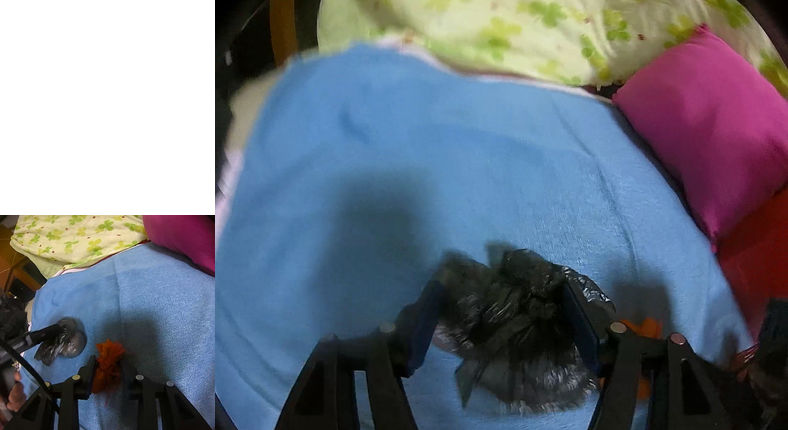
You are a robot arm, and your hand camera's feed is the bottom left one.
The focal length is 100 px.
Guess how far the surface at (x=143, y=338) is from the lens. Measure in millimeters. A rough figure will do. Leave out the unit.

116

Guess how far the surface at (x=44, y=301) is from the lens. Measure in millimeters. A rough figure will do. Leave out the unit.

426

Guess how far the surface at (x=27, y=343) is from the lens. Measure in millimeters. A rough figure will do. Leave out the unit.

84

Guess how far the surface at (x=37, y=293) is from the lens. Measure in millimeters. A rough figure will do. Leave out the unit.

480

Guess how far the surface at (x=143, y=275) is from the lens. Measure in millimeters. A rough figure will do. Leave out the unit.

181

